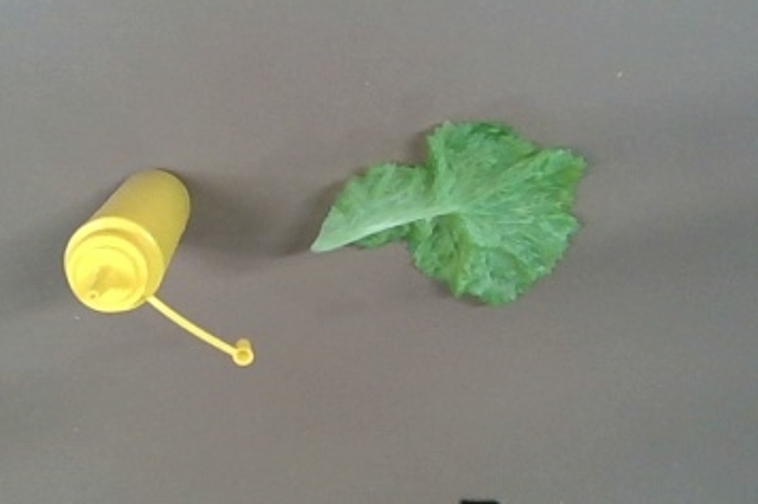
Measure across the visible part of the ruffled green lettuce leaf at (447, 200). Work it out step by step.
Actual size ≈ 14.0 cm
Endpoints: (363, 172), (569, 241)
Apparent size = √((569 − 363)² + (241 − 172)²) = 217 px
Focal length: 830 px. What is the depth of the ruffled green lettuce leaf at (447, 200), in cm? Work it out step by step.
Depth = focal length × actual size ÷ apparent size = 830 × 14.0 ÷ 217 = 53.5 cm
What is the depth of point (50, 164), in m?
0.52
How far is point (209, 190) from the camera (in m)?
0.53
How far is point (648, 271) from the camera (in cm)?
54.5
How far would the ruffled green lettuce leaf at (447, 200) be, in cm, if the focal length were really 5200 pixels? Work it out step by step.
Depth = focal length × actual size ÷ apparent size = 5200 × 14.0 ÷ 217 = 335.5 cm
